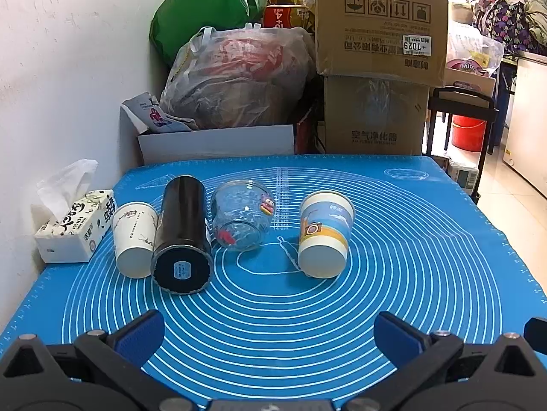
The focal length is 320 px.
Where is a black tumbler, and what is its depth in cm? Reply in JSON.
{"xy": [180, 261], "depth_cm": 32.1}
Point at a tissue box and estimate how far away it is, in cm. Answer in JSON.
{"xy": [71, 240], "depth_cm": 37.3}
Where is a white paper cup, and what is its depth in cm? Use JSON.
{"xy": [136, 219], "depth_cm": 36.7}
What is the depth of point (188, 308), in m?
0.326
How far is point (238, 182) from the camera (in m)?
0.383
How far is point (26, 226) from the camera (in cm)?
36.7
